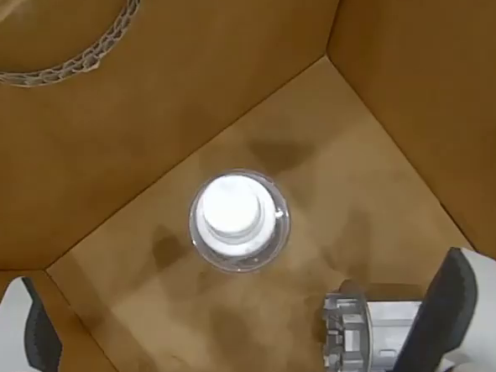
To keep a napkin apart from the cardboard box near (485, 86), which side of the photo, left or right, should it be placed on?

left

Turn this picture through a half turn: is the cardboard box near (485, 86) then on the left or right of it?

left

